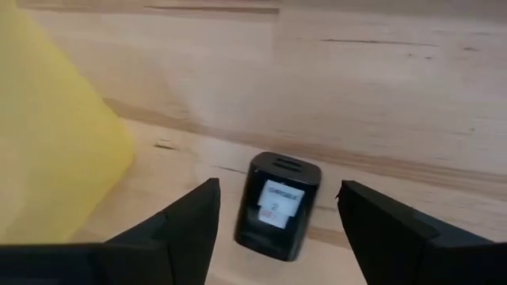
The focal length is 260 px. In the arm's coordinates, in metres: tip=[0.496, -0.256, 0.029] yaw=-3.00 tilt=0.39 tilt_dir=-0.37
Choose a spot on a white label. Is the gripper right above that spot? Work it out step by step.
White label: at (279, 203)
Where the gripper would land: (282, 188)
Gap right in the image ≈ 0.000 m
Gap up in the image ≈ -0.004 m
Image right, in the arm's axes = (cos(yaw), sin(yaw)) = (cos(-3.00), sin(-3.00)) = (-0.990, -0.141)
Image up, in the arm's axes = (-sin(yaw), cos(yaw)) = (0.141, -0.990)
Move = gap right × image right + gap up × image up = 0.000 × (-0.990, -0.141) + (-0.004) × (0.141, -0.990) = (-0.001, 0.004) m
Goal = tip + move = (0.496, -0.256) + (-0.001, 0.004) = (0.495, -0.252) m
Length of the move = √((-0.001)² + 0.004²) = 0.004 m
Lined up (within 0.02 m)? 0.004 < 0.02, so yes
